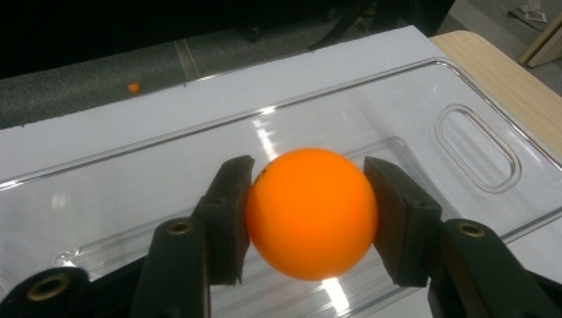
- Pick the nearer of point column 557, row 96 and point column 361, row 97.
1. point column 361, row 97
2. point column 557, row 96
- 1
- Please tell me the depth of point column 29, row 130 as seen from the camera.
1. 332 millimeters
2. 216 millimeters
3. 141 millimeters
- 2
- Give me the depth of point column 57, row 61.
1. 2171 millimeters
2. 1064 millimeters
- 2
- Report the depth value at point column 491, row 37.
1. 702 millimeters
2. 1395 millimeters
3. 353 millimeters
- 2
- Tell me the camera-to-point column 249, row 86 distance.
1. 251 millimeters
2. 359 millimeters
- 1
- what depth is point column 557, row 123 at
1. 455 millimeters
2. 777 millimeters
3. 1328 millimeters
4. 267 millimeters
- 4
